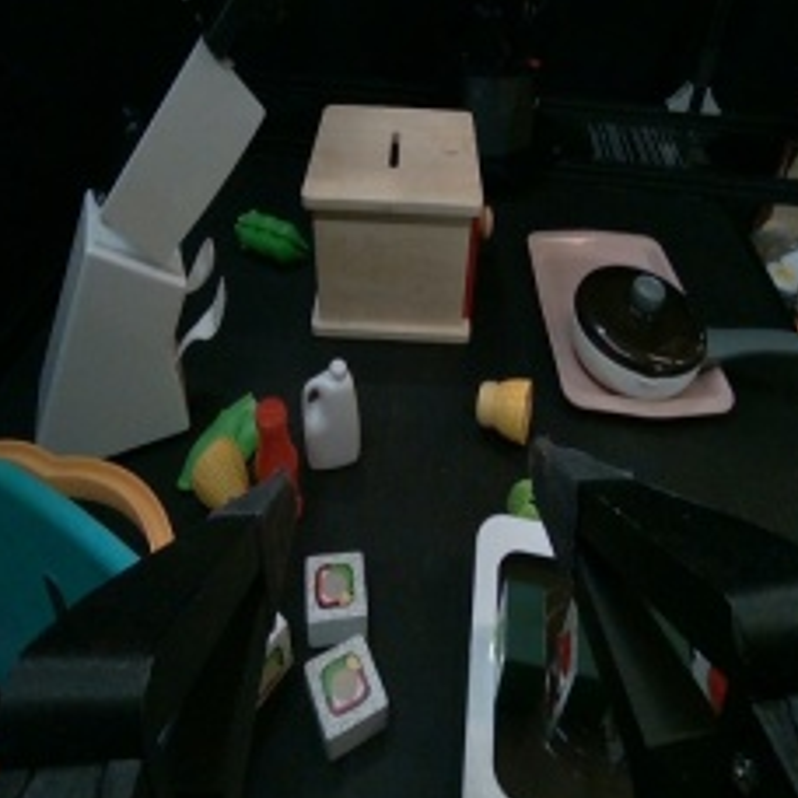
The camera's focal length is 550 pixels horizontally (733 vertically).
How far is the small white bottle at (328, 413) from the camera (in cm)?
38.3
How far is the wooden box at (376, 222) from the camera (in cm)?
44.6
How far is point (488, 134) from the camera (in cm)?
66.1
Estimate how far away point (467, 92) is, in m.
0.652
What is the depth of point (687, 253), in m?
0.608
